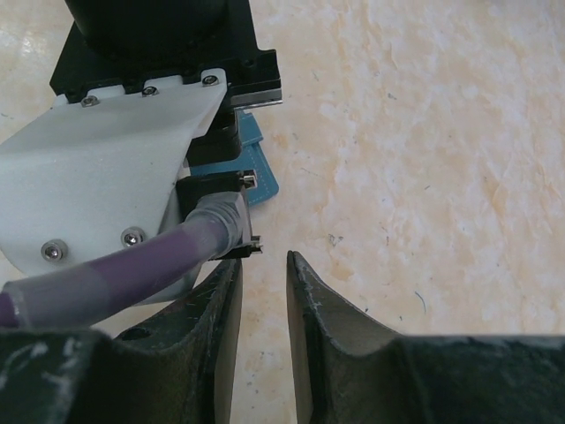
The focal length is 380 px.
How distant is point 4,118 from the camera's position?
0.223 meters

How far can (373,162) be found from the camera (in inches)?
13.24

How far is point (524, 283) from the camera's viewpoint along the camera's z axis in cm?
39.2

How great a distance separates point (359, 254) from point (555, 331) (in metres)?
0.254

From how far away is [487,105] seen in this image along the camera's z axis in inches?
16.54

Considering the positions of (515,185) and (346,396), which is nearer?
(346,396)

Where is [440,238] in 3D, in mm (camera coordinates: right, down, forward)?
(146, 24, 354)

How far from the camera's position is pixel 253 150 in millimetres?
267

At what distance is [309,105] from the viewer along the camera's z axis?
0.319 m

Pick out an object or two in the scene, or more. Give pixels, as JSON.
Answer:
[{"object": "holder", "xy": [257, 169]}]

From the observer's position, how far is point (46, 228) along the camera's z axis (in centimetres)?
9.0

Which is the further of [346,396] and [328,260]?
[328,260]

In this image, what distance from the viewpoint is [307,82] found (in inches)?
12.68

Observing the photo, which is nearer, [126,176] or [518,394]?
[518,394]

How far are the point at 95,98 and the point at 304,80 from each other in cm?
22.6

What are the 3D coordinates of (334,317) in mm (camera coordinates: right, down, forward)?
(12, 25, 89)

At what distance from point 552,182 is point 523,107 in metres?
0.093

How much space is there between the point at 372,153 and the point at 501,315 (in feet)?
0.667
